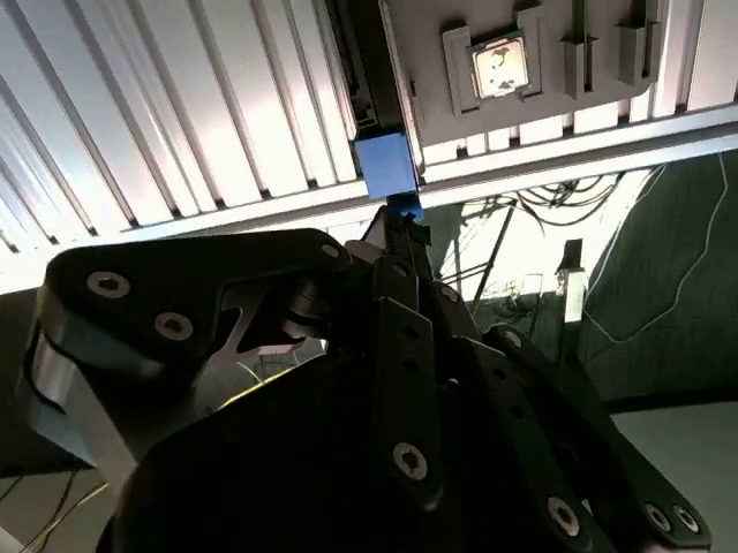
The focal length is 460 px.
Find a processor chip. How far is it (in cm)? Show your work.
Location: (498, 60)
Edge pixels: (496, 40), (503, 95)
Size in the image = √((503 - 496)² + (95 - 40)²) = 55 px
Actual size ≈ 3.4 cm
Distance = focal length × actual size / size in the image = 460 × 3.4 / 55 = 28.4 cm
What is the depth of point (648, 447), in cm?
162.6
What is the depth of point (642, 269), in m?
1.400
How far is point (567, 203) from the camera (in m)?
1.274
